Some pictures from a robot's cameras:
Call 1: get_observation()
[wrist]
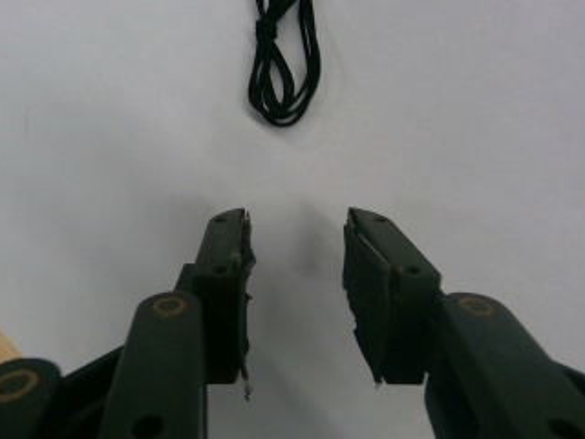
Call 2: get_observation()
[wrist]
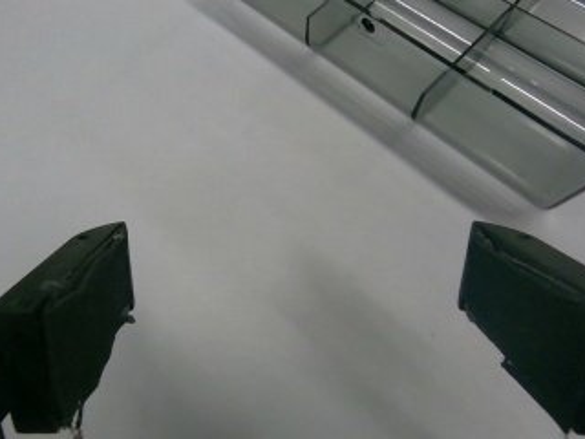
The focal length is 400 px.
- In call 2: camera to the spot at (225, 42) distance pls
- Approximately 0.197 metres.
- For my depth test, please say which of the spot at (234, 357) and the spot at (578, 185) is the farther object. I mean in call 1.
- The spot at (578, 185) is deeper.
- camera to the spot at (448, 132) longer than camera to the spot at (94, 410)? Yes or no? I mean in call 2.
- yes
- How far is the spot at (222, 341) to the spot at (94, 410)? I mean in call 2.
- Around 0.052 metres, point to point.
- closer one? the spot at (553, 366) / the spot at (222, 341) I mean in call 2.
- The spot at (553, 366).
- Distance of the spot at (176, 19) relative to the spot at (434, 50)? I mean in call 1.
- The distance is about 0.085 metres.
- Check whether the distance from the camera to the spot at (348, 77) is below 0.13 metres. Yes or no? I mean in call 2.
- no
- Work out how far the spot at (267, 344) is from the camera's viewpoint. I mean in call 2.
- About 0.147 metres from the camera.
